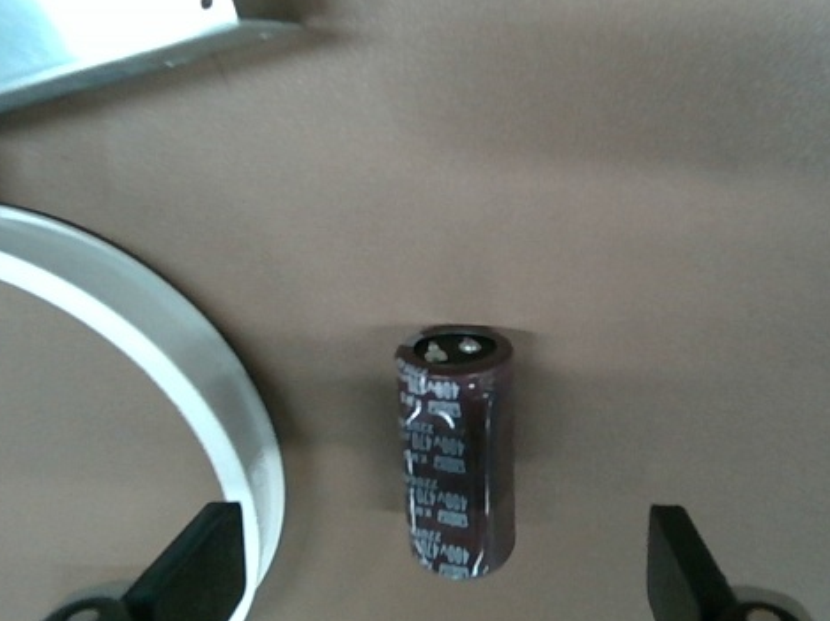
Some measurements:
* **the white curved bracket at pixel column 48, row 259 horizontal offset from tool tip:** 9.8 centimetres to the left.
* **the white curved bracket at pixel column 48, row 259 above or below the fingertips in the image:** Above.
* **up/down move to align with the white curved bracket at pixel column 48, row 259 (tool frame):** 6.8 centimetres up.
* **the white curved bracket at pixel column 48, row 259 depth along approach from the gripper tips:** 0.9 centimetres.
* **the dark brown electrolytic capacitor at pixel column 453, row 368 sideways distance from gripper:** 0.2 centimetres to the right.
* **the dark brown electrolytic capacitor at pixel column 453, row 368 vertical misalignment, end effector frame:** 4.1 centimetres up.
